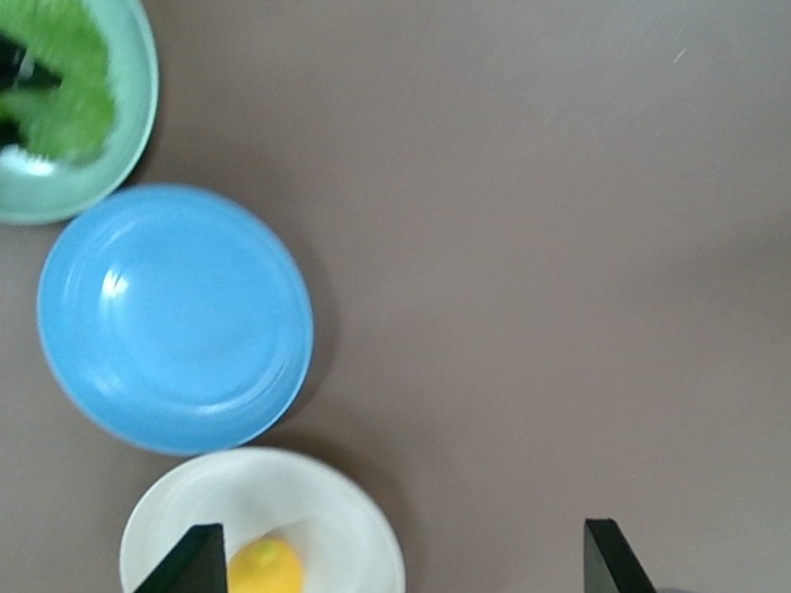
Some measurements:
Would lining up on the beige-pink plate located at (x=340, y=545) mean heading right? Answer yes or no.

No.

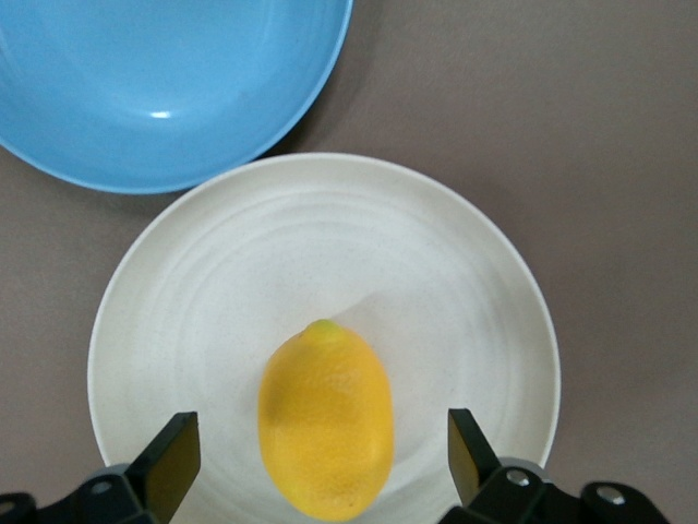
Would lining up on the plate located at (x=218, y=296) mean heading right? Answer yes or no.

No.

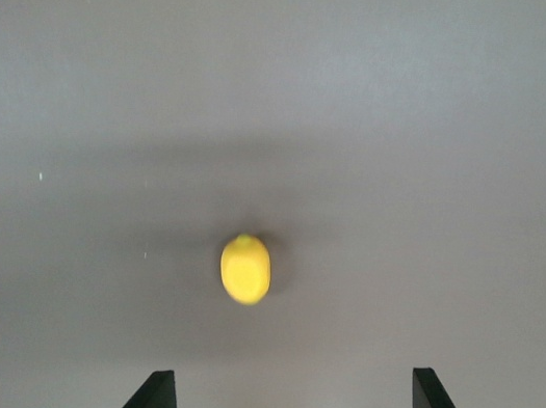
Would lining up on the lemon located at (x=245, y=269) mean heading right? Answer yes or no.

No.

